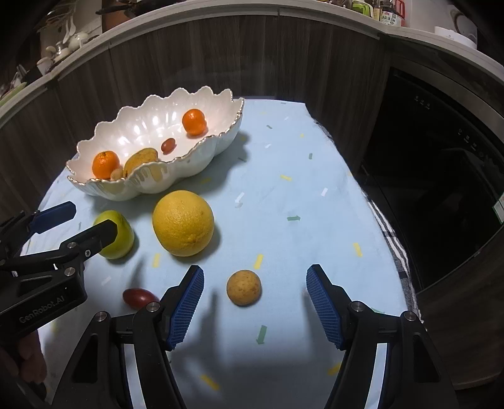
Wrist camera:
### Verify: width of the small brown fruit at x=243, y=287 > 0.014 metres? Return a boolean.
True

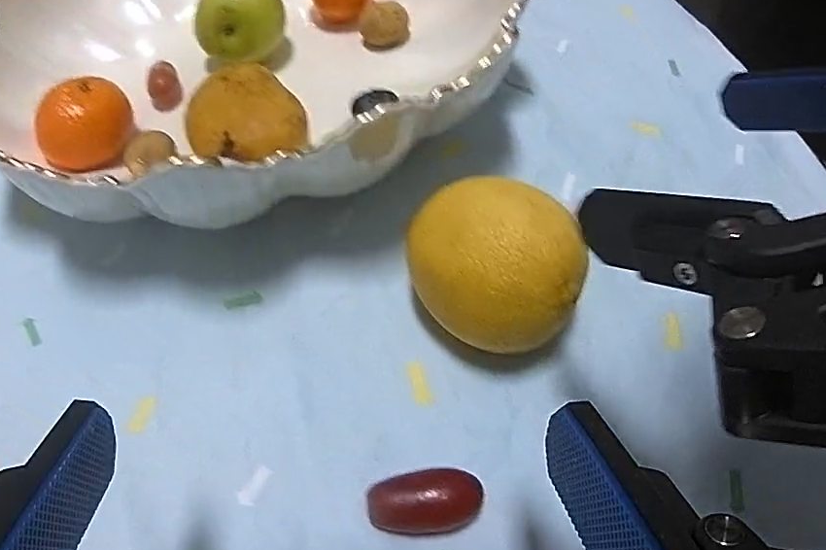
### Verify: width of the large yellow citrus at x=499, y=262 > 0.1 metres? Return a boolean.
False

